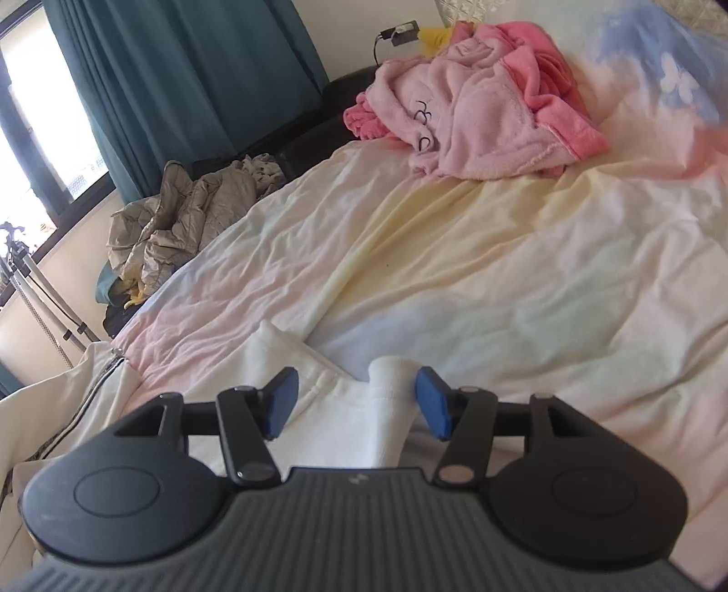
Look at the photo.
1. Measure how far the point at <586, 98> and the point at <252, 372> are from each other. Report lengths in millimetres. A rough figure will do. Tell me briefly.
Roughly 553mm in a straight line.
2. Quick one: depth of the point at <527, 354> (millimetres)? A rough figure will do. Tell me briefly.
Around 215mm.
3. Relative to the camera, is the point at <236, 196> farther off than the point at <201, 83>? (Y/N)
N
